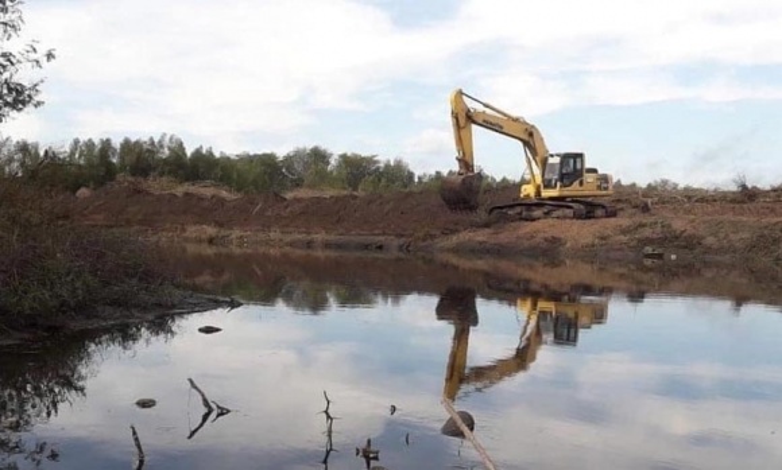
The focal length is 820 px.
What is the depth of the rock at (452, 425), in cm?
828.1
